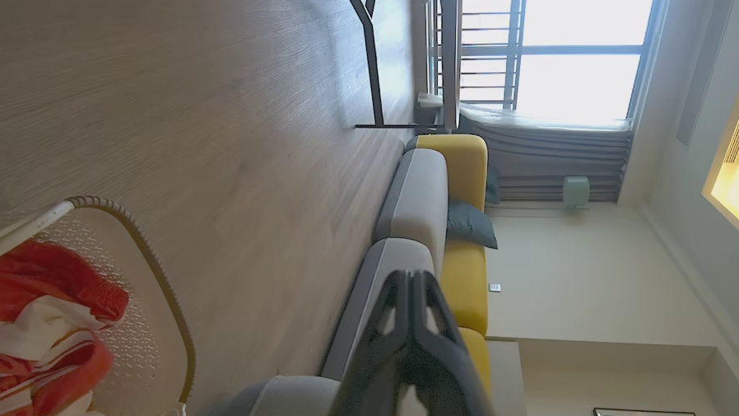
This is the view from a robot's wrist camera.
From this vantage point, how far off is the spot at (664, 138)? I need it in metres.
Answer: 3.56 metres
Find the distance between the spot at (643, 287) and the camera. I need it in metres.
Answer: 2.92 metres
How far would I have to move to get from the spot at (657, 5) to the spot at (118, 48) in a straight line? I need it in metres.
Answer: 4.14 metres
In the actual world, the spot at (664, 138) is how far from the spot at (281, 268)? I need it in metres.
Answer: 3.98 metres
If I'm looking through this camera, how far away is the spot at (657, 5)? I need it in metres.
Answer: 3.25 metres
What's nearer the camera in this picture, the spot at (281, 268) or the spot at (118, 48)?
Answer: the spot at (118, 48)
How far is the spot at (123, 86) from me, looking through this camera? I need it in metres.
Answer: 0.65 metres
